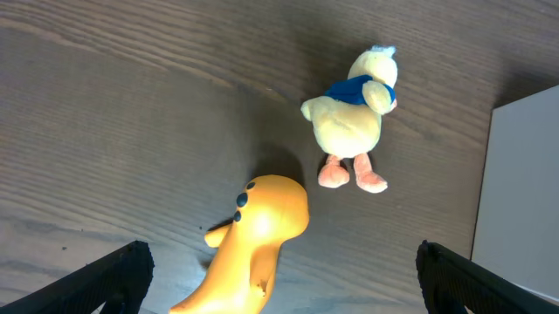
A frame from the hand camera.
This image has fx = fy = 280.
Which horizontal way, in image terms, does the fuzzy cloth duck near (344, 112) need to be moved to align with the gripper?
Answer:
left
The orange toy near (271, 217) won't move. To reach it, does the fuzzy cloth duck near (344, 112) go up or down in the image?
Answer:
down
